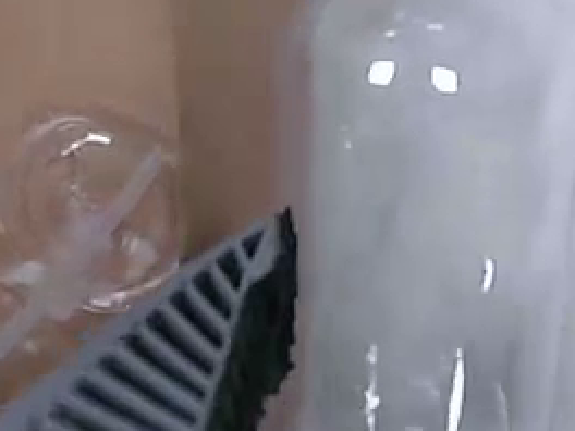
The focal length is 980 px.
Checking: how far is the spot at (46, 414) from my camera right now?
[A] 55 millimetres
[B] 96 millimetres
B

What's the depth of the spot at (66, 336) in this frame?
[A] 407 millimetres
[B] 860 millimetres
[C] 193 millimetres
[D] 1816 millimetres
C

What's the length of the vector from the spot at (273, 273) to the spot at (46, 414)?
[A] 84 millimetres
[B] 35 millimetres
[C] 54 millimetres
B

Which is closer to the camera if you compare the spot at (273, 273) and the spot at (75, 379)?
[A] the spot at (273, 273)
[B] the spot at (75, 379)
B

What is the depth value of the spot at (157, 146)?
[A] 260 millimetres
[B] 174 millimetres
B

